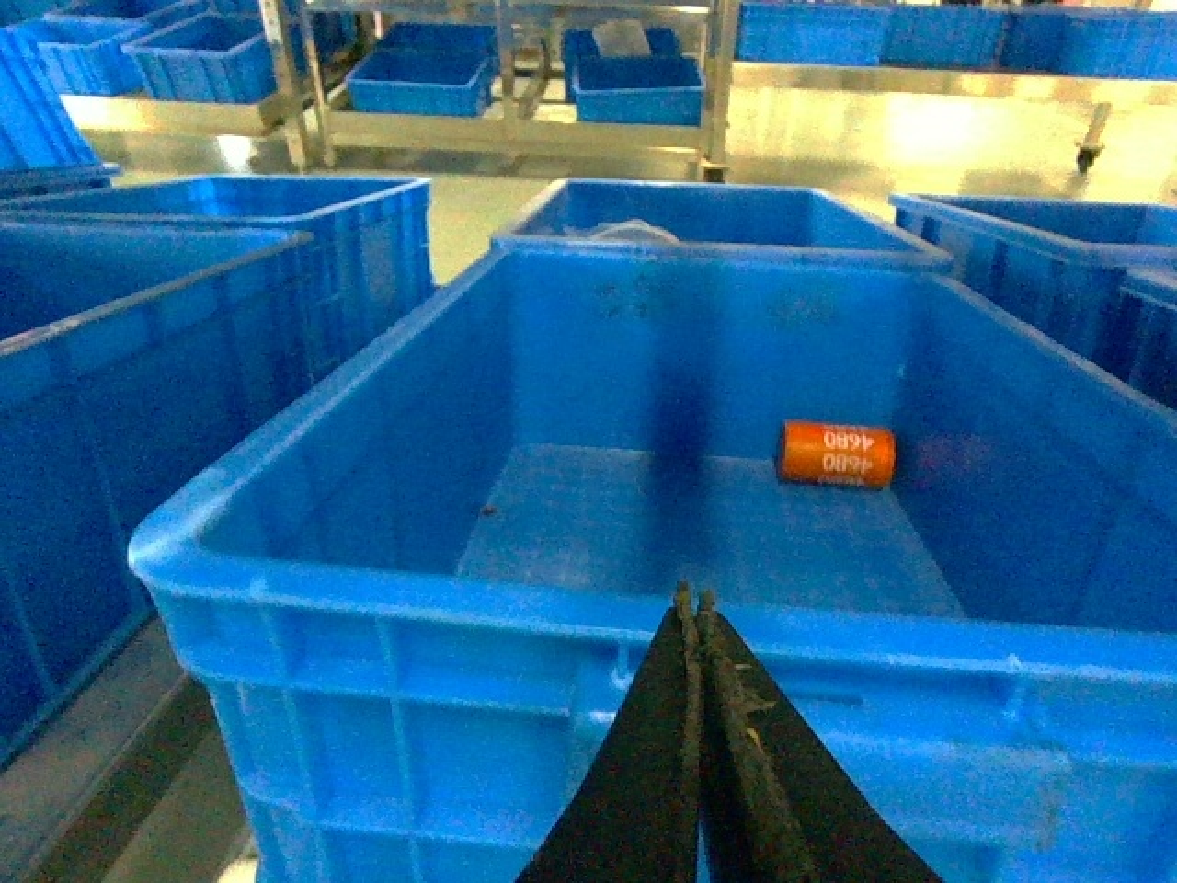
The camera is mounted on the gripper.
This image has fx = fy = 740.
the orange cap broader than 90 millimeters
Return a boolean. False
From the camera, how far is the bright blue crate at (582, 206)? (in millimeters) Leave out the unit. 941
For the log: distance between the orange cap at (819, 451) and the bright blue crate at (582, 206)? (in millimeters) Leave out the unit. 548
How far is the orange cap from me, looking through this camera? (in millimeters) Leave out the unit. 532
